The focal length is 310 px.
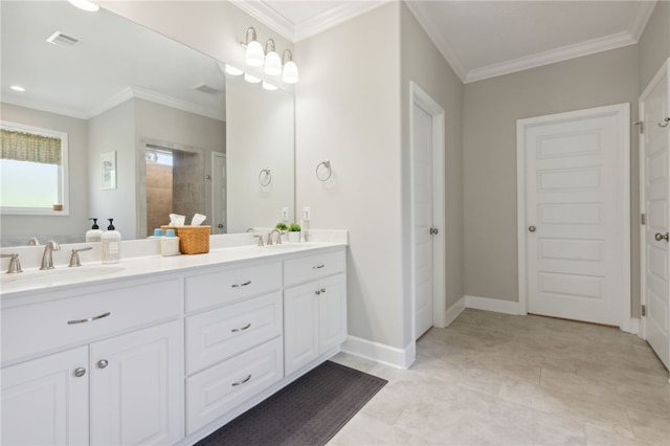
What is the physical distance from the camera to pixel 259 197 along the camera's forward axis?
2514mm

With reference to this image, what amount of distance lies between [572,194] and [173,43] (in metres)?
3.70

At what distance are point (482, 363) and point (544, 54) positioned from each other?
10.00 feet

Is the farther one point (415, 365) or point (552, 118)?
point (552, 118)

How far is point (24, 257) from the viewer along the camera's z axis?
4.50 ft

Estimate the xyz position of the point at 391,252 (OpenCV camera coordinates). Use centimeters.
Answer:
(40, 21, 226)

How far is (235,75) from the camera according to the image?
2.29 meters

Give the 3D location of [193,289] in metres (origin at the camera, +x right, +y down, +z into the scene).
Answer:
(-0.64, 0.30, 1.41)

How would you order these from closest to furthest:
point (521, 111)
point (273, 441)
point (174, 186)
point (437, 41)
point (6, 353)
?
point (6, 353) < point (273, 441) < point (174, 186) < point (437, 41) < point (521, 111)

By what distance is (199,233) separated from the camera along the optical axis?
189cm

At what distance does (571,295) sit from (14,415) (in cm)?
408

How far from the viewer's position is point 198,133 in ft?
7.00

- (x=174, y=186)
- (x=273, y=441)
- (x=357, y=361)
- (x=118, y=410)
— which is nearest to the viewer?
(x=118, y=410)

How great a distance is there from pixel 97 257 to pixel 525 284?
147 inches

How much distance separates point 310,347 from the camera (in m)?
2.08

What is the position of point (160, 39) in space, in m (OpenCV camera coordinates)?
(-1.03, -1.09, 1.86)

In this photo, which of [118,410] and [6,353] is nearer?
[6,353]

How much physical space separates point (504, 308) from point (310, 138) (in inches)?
109

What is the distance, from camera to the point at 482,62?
3.34 m

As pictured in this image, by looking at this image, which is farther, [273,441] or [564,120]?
[564,120]

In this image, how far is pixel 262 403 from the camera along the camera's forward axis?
1810 mm

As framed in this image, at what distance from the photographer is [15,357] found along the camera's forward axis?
0.96 meters

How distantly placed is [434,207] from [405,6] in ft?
5.53
